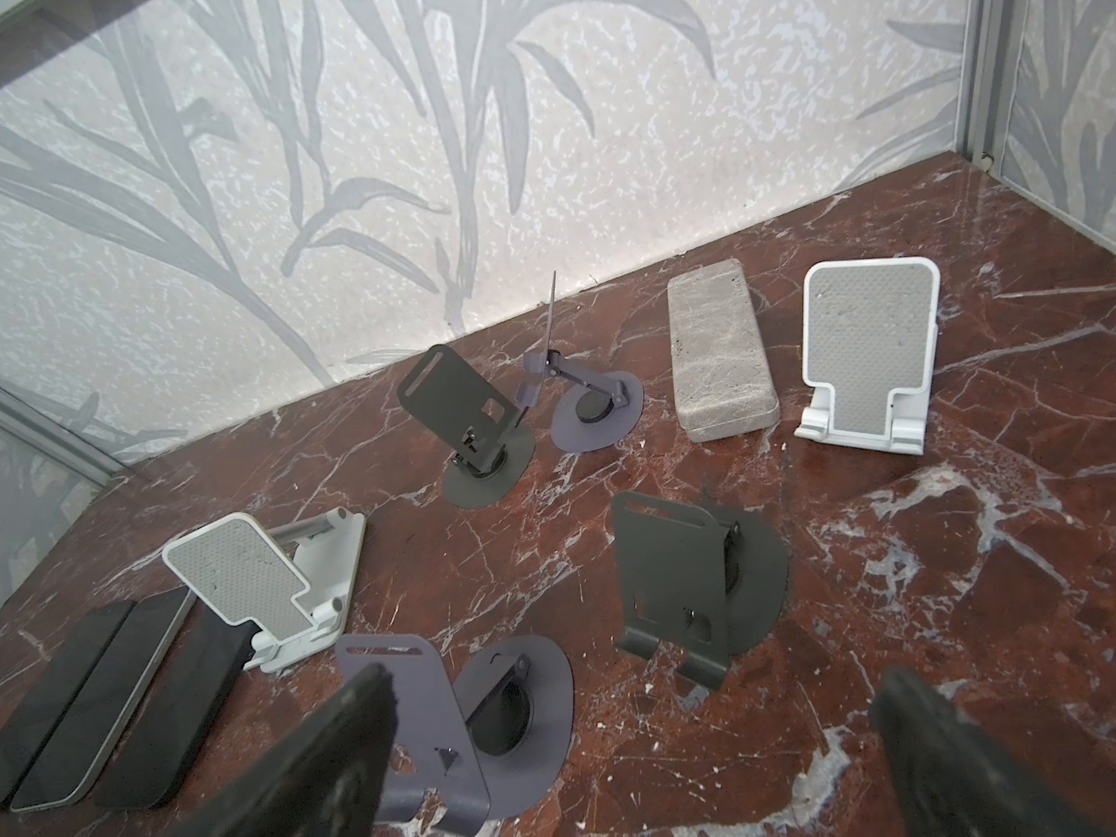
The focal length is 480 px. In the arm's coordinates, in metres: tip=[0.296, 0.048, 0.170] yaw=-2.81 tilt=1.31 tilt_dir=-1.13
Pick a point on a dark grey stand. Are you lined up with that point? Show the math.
Dark grey stand: pixel (700, 559)
Spot straight below the gripper: (773, 834)
Error right in the picture ≈ -0.005 m
Error up in the picture ≈ 0.082 m
Picture right, in the arm's axes = (cos(yaw), sin(yaw)) = (cos(-2.81), sin(-2.81)) = (-0.946, -0.326)
Picture up, in the arm's axes = (-sin(yaw), cos(yaw)) = (0.326, -0.946)
Move = error right · picture right + error up · picture up = -0.005 · (-0.946, -0.326) + 0.082 · (0.326, -0.946) = (0.031, -0.076) m
Target = tip + move = (0.296, 0.048) + (0.031, -0.076) = (0.327, -0.028) m
Distance to move = √(0.031² + (-0.076)²) = 0.082 m
Lined up (within 0.02 m)? 0.082 ≥ 0.02, so no
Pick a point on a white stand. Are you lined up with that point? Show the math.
White stand: pixel (229, 559)
Spot straight below the gripper: (773, 834)
Error right in the picture ≈ -0.308 m
Error up in the picture ≈ 0.130 m
Picture right, in the arm's axes = (cos(yaw), sin(yaw)) = (cos(-2.81), sin(-2.81)) = (-0.946, -0.326)
Picture up, in the arm's axes = (-sin(yaw), cos(yaw)) = (0.326, -0.946)
Move = error right · picture right + error up · picture up = -0.308 · (-0.946, -0.326) + 0.130 · (0.326, -0.946) = (0.334, -0.023) m
Target = tip + move = (0.296, 0.048) + (0.334, -0.023) = (0.630, 0.025) m
Distance to move = √(0.334² + (-0.023)²) = 0.335 m
Lined up (within 0.02 m)? 0.335 ≥ 0.02, so no
